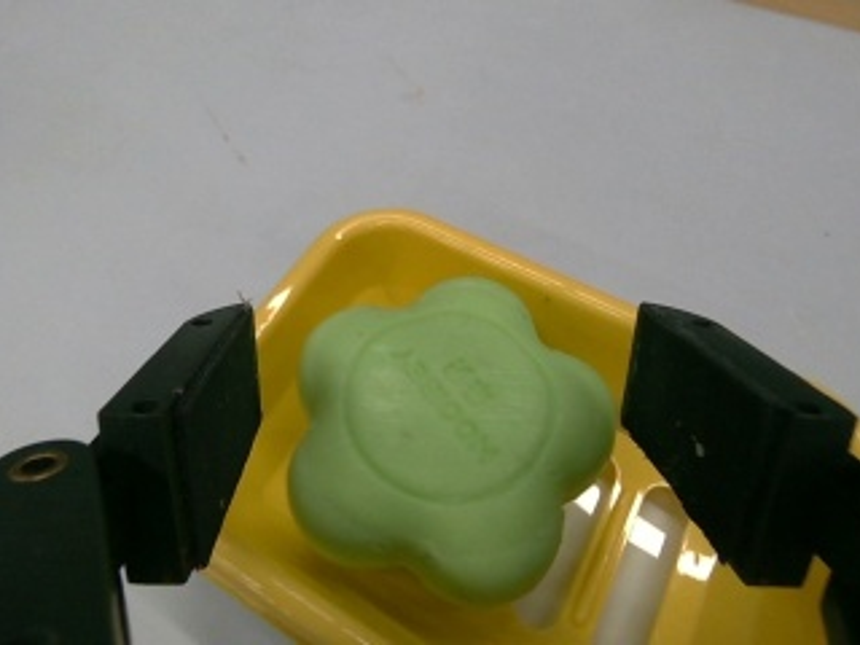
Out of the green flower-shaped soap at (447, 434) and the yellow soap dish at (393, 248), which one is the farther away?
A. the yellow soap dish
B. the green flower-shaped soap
A

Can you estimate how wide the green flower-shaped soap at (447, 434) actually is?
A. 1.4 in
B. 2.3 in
B

